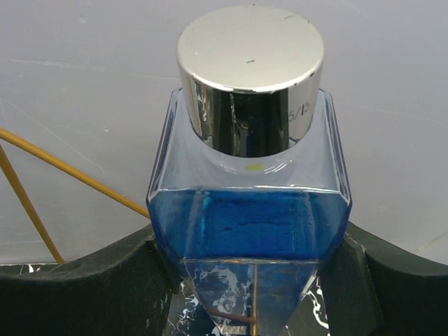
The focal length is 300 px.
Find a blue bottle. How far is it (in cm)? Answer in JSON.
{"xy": [249, 197], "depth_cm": 7.9}
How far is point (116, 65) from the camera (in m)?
0.169
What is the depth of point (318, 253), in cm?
8.6
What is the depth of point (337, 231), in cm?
8.6
